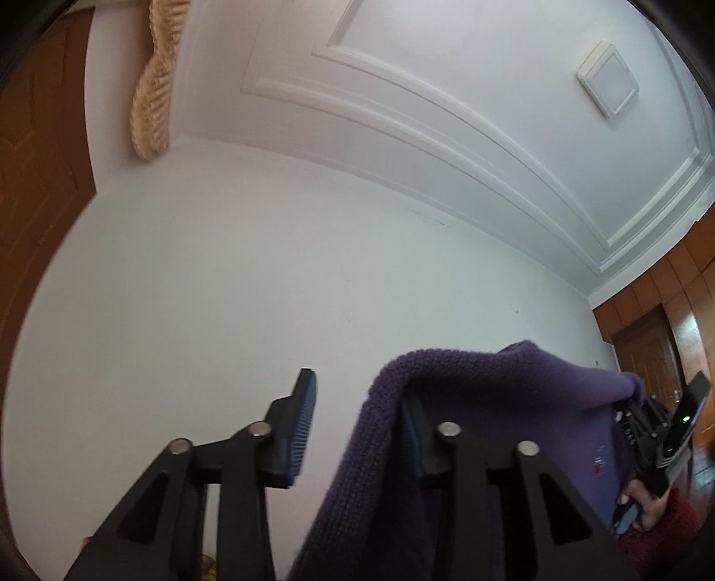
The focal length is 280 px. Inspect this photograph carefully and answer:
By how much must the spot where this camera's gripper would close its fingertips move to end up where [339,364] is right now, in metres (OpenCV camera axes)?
(-0.047, 0.180, 0.820)

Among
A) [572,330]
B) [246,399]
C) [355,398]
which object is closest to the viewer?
[246,399]

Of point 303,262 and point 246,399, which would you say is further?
point 303,262

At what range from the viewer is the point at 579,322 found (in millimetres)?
2192

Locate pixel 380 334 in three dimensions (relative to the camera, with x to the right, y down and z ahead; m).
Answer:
(0.113, 0.125, 1.095)

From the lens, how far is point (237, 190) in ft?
3.979

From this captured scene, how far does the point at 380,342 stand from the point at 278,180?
3.373 feet

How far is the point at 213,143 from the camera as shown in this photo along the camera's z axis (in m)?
1.365

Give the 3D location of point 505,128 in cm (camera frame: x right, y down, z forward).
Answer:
(107.4, -122.4, 141.2)

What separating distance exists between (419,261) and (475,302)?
0.414 metres

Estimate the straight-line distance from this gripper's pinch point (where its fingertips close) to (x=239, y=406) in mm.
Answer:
746

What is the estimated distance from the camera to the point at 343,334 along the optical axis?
102.5cm

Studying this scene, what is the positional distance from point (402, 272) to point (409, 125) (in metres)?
0.995

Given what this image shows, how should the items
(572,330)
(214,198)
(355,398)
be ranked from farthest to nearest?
(572,330) > (214,198) > (355,398)

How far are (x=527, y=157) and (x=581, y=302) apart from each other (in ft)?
6.928

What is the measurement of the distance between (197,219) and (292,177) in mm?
628

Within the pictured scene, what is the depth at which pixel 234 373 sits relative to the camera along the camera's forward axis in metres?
0.780

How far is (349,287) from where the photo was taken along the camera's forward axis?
3.798 ft

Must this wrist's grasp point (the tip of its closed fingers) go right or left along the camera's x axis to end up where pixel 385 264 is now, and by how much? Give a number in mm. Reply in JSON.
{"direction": "right", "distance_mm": 162}

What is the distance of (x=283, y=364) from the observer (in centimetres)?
86.6

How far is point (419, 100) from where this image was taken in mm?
1328

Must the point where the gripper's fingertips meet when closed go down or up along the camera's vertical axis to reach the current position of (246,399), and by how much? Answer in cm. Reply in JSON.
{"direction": "down", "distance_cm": 26.0}

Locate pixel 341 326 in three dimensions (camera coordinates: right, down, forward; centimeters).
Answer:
(-4.4, 9.1, 104.0)

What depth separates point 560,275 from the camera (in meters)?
2.466

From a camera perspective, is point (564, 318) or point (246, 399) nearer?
point (246, 399)

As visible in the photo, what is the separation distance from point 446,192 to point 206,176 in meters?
1.600
